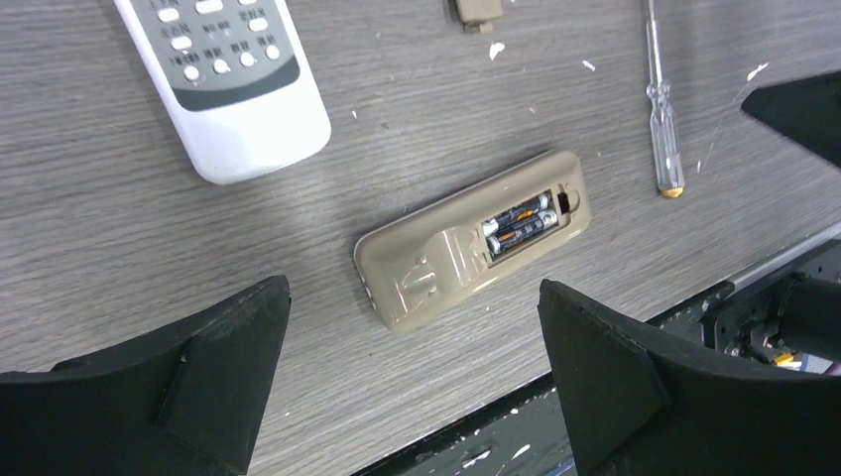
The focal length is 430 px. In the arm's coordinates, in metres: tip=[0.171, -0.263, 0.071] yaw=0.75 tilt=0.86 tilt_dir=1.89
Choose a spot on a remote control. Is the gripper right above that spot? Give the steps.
Remote control: pixel (220, 49)
Spot straight below the gripper: (369, 271)
Offset right in the image ≈ -0.056 m
Offset up in the image ≈ 0.085 m
Image right, in the arm's axes = (cos(yaw), sin(yaw)) = (cos(0.75), sin(0.75)) = (0.732, 0.682)
Image up, in the arm's axes = (-sin(yaw), cos(yaw)) = (-0.682, 0.732)
Move = offset right · image right + offset up · image up = -0.056 · (0.732, 0.682) + 0.085 · (-0.682, 0.732) = (-0.099, 0.024) m
Target = tip + move = (0.171, -0.263) + (-0.099, 0.024) = (0.072, -0.239) m
Length of the move = √((-0.099)² + 0.024²) = 0.102 m
Lined up (within 0.02 m)? 0.102 ≥ 0.02, so no
